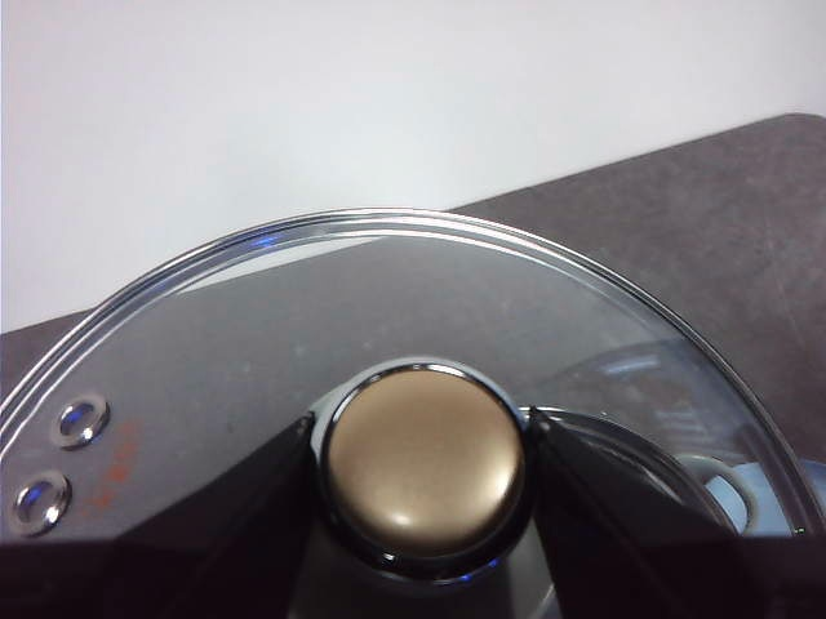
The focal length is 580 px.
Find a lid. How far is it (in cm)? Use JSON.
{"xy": [216, 351], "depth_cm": 19.4}
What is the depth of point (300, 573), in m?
0.112
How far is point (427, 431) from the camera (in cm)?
10.9
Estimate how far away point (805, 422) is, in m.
0.579
